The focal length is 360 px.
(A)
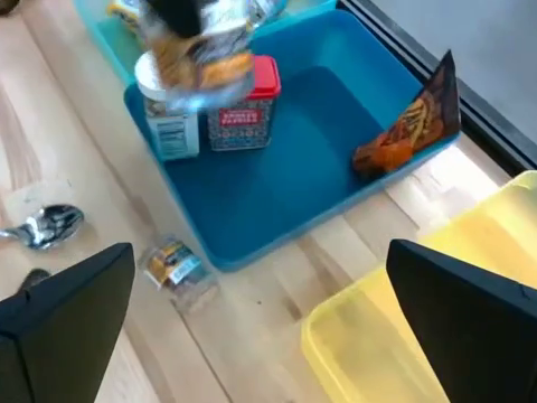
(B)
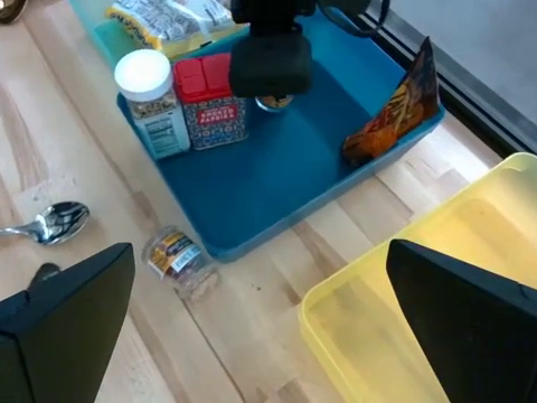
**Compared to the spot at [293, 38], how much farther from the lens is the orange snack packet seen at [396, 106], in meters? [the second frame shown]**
0.048 meters.

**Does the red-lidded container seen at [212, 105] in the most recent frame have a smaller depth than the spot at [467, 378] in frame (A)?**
Nope.

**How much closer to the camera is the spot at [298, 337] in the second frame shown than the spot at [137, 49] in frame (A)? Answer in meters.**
0.102 meters.

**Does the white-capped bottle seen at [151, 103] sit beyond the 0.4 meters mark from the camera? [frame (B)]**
Nope.

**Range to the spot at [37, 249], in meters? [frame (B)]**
0.316 meters.

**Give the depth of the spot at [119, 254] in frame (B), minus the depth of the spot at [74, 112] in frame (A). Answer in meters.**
-0.276 meters.

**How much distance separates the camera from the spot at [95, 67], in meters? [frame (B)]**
0.415 meters.

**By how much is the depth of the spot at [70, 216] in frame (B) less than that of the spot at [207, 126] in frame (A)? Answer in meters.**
0.052 meters.

